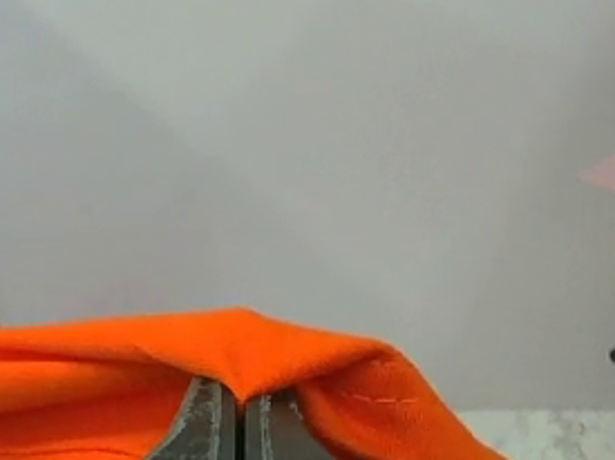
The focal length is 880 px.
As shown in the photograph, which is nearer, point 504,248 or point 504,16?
point 504,16

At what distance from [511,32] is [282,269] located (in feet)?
1.227

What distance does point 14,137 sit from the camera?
3.441 ft

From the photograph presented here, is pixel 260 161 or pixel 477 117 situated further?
pixel 260 161

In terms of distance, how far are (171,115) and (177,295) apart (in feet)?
0.806

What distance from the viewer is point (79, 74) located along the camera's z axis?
3.198ft

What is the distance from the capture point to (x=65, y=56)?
0.968 meters

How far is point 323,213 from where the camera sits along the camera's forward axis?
37.85 inches

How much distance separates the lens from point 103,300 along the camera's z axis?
1.138 metres

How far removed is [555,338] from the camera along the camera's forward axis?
0.944 metres

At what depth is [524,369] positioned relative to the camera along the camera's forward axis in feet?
3.198

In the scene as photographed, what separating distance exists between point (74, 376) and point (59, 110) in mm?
914

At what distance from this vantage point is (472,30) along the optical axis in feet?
2.671

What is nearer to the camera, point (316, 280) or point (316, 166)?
point (316, 166)

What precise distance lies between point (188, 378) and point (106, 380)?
1.4 cm

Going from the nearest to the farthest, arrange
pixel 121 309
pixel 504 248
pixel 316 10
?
pixel 316 10
pixel 504 248
pixel 121 309

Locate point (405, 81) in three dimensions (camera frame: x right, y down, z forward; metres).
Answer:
(0.094, -0.143, 0.858)

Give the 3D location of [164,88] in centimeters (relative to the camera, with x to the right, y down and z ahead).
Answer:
(-15.6, -15.4, 94.8)

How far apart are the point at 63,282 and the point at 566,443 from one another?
65.3 centimetres

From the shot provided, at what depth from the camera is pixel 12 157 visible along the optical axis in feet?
3.492

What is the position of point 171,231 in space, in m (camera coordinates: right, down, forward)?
(-0.164, 0.002, 1.043)

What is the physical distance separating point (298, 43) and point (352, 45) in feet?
0.182

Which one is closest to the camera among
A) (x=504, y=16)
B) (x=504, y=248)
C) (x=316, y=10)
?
(x=504, y=16)
